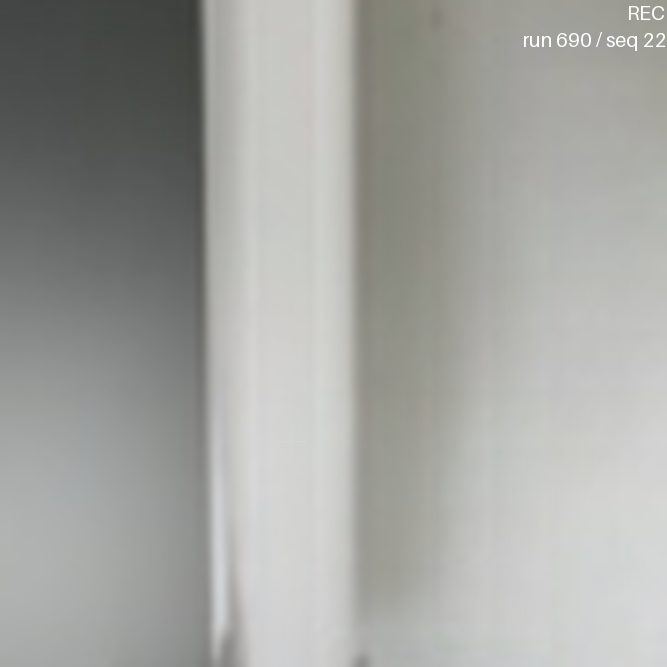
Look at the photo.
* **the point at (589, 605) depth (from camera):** 3.6 in
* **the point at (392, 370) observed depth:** 3.4 in
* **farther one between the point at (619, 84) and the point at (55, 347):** the point at (55, 347)
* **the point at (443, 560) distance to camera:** 3.6 in
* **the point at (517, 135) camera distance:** 3.4 in
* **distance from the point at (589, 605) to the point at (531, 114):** 0.9 in
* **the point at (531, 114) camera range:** 3.3 in
